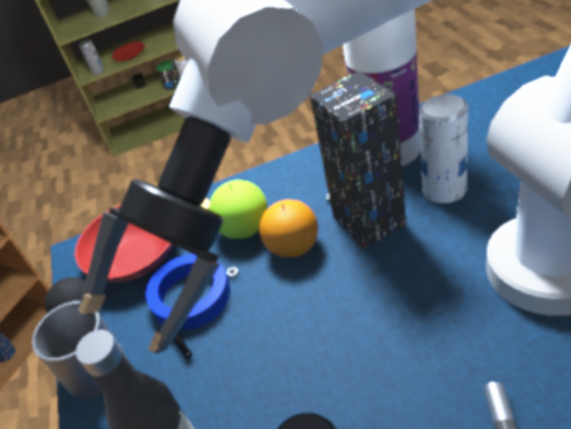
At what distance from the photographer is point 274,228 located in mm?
732

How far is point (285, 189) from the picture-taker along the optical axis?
875 mm

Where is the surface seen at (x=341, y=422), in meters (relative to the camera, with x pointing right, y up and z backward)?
(0.055, -0.209, -0.596)

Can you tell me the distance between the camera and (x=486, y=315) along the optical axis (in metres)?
0.659

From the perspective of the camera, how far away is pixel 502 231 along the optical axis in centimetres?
69.4

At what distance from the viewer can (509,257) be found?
0.665 meters

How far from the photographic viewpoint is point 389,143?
0.681 m

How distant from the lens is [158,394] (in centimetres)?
47.4

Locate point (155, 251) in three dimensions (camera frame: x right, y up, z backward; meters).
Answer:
(-0.186, -0.053, -0.827)

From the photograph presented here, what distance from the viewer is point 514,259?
0.663 metres

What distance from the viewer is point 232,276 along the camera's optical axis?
2.504 ft

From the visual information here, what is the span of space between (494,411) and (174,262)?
41.6 centimetres

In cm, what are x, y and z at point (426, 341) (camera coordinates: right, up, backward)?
(14.8, -13.6, -64.8)
